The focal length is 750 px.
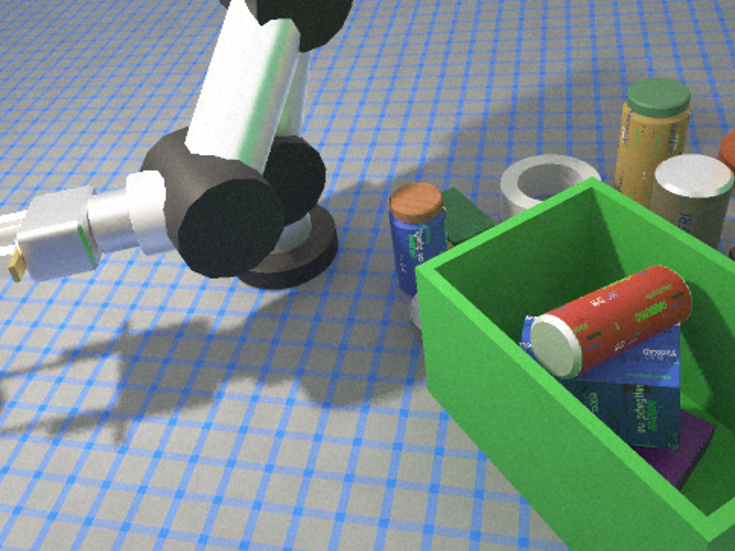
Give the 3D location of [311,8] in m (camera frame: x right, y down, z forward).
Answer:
(-0.055, -0.259, 0.721)

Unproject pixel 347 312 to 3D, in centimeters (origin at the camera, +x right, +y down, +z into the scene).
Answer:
(-2.3, 4.2, 86.4)

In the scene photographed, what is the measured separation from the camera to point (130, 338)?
0.87 metres

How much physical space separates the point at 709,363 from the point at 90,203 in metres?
0.58

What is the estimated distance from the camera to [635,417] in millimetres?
627

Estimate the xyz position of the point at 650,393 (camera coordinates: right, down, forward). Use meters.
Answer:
(0.218, 0.091, 0.603)

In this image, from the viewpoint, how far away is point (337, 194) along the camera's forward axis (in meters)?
1.03

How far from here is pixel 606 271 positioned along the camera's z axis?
748 millimetres

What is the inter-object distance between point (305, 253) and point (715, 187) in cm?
44.2

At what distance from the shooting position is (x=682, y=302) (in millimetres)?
630

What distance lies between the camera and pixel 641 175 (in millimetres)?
891

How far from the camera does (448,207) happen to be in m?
0.94

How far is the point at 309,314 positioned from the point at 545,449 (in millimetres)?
354

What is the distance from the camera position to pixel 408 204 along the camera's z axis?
792mm

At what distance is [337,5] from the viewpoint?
28.91 inches
